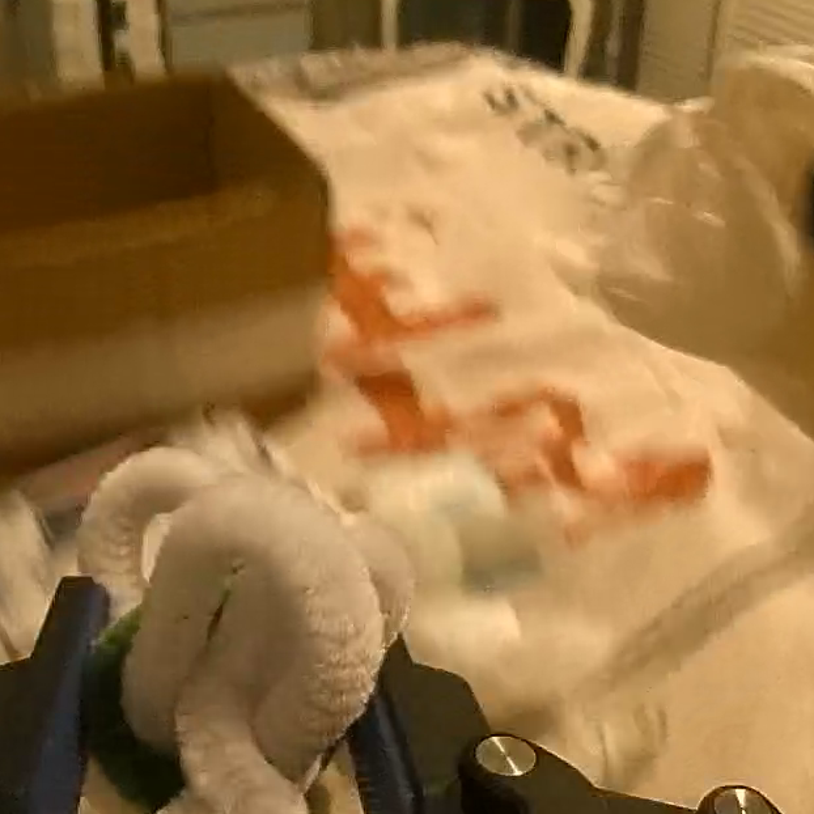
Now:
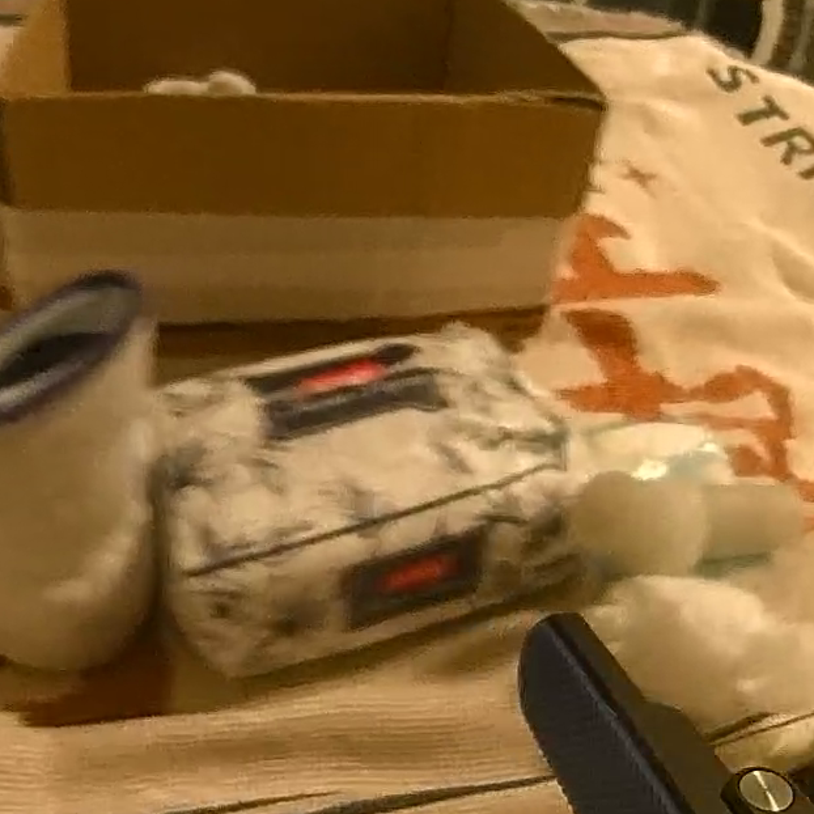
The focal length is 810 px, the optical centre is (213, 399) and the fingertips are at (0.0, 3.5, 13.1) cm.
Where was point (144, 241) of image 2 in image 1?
out of view
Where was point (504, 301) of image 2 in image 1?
[273, 375]
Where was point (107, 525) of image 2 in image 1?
out of view
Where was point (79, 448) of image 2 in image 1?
out of view
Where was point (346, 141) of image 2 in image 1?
[85, 275]
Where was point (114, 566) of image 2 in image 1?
out of view
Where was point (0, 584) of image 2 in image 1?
out of view
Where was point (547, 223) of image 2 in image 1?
[295, 303]
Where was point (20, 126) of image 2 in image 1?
out of view
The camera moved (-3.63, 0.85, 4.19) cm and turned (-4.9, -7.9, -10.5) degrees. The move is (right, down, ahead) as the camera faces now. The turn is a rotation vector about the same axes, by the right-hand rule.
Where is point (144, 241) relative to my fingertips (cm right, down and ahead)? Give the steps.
Match in image 1: out of view, so can't triangulate
Estimated depth ≈ 27.1 cm
Right of the camera = (x - centre x) · depth / focal length = (144 - 213) · 27.1 / 810 = -2.3 cm
Down from the camera = (y - centre y) · depth / focal length = (241 - 399) · 27.1 / 810 = -5.3 cm
Offset = (right, down, depth) - fingertips = (-2.3, -5.3, 27.1) - (0.0, 3.5, 13.1) = (-2.3, -8.8, 14.0) cm
Is that point where the fingertips would close? no
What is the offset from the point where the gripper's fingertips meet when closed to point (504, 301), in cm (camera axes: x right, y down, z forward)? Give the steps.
Match in image 1: (273, 375)
Lens distortion: too large to triangulate
Estimated depth ≈ 30.3 cm
Right of the camera ≈ 11.5 cm
Down from the camera ≈ -3.9 cm
Offset = (right, down, depth) - fingertips = (11.5, -3.9, 30.3) - (0.0, 3.5, 13.1) = (11.5, -7.4, 17.2) cm
Is that point where the fingertips would close? no
